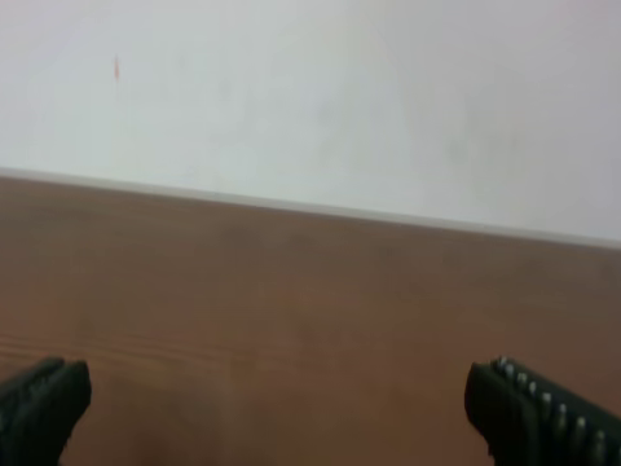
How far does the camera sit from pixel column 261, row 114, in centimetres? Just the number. 56
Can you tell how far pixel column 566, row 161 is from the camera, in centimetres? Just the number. 65
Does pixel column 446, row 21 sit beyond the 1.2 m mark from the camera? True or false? False
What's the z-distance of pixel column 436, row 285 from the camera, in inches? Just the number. 20
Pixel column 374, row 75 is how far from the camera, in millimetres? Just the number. 551
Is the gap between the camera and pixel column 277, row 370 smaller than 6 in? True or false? False
